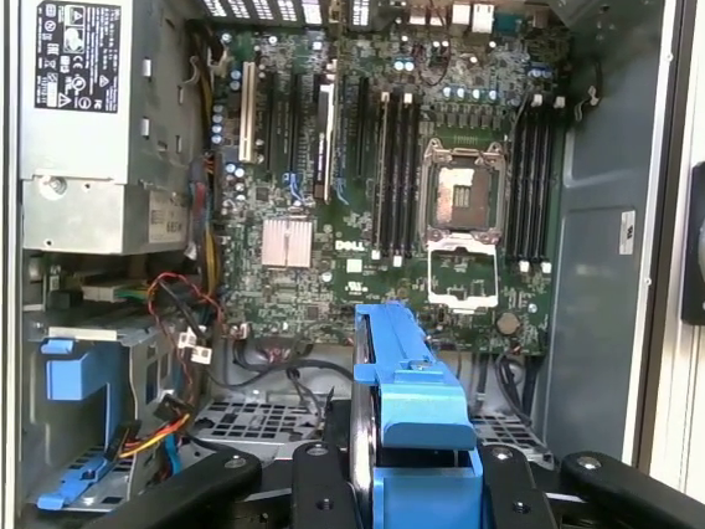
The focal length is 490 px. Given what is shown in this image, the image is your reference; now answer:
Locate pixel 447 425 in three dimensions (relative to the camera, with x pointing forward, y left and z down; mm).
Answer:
(100, -19, 33)

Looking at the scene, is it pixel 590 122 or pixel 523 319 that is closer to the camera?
pixel 590 122

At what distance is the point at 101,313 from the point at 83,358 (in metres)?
0.044

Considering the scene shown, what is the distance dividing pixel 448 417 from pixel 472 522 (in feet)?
0.068

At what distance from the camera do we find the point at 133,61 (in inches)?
12.20

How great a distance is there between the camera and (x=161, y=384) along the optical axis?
384 mm

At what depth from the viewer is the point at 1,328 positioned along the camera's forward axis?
1.021ft

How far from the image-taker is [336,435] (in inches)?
4.76

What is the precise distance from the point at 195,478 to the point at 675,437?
569 mm

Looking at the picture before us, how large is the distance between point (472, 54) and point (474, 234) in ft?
0.543

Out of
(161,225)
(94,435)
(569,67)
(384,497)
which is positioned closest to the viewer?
(384,497)

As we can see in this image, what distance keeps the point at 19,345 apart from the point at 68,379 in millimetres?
38

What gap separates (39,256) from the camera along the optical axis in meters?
0.329

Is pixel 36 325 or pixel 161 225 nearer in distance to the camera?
pixel 36 325

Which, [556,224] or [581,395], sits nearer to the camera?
[581,395]

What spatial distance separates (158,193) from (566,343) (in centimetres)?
36.6

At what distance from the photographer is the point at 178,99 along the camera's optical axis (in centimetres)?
38.9

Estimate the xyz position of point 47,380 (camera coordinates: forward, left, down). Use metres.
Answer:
(0.321, 0.201, 0.077)

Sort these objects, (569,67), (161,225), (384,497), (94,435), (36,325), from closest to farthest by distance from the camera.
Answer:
(384,497) → (36,325) → (161,225) → (94,435) → (569,67)

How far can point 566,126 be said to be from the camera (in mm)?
460

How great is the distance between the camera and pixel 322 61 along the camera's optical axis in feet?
1.494

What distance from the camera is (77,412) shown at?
385 millimetres

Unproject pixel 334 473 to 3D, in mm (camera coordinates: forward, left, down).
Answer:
(98, 4, 42)
